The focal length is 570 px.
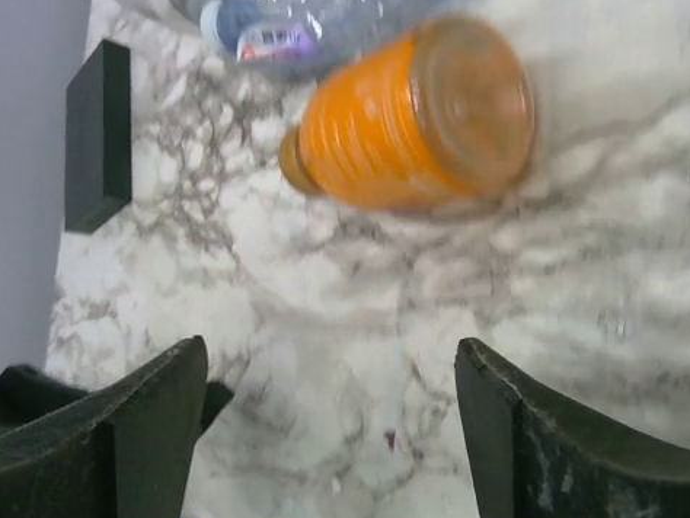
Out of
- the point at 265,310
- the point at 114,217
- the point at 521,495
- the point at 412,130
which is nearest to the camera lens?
the point at 521,495

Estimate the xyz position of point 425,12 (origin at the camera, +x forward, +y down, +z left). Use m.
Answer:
(0.253, -0.108, -0.036)

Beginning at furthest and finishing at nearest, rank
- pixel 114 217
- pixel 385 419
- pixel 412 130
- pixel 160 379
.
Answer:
pixel 114 217
pixel 385 419
pixel 412 130
pixel 160 379

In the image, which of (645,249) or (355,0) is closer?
(645,249)

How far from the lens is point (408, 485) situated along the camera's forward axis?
250 millimetres

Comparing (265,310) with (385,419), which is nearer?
(385,419)

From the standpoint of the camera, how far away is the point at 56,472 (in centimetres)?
7.3

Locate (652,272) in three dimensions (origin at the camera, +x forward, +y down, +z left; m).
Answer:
(0.188, 0.005, -0.103)

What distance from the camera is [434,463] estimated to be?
241mm

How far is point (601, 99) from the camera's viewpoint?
0.682 feet

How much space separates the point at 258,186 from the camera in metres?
0.364

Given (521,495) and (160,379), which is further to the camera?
(160,379)

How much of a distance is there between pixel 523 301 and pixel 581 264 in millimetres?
27

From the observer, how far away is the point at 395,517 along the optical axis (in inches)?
9.96

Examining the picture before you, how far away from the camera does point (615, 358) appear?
193 mm

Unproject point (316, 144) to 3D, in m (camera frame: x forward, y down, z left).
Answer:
(0.236, -0.047, 0.012)

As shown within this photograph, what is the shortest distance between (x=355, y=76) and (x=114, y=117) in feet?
1.241

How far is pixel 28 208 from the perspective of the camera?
2.164ft

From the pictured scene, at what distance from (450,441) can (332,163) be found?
0.411 feet

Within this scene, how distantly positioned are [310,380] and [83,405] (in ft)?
0.689

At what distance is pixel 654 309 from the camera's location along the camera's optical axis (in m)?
0.186

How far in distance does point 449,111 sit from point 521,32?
7.4cm

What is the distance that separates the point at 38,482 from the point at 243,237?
0.994 feet
